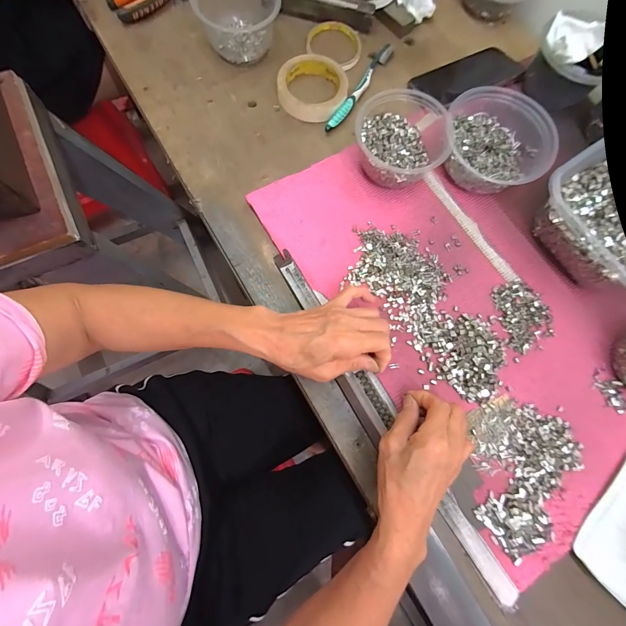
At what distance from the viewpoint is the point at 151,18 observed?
1.544 feet

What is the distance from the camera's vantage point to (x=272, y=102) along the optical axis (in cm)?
45.6

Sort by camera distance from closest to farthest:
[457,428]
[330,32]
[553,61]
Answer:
1. [457,428]
2. [553,61]
3. [330,32]

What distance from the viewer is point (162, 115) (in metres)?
0.440

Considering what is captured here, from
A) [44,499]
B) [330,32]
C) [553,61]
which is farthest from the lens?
[330,32]

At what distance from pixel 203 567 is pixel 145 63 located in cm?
70.4

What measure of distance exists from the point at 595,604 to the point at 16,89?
0.994 m

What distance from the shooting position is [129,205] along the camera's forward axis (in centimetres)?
80.0

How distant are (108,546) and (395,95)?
534 mm

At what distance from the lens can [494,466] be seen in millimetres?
344

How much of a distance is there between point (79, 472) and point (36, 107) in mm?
614

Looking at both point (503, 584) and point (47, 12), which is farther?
point (47, 12)

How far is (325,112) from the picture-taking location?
44.4 centimetres

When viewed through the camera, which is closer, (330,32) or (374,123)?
(374,123)

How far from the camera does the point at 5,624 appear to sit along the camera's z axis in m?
0.162

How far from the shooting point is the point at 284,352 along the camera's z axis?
300mm

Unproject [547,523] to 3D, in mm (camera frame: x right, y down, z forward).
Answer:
(244, 219, 330)

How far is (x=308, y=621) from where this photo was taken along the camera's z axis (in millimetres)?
280

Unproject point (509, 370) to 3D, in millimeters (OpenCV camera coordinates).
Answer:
(230, 68, 371)

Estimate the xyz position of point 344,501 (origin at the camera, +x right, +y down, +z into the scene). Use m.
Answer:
(0.048, 0.289, 0.486)

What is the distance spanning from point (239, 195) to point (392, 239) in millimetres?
207

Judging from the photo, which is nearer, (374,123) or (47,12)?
(374,123)
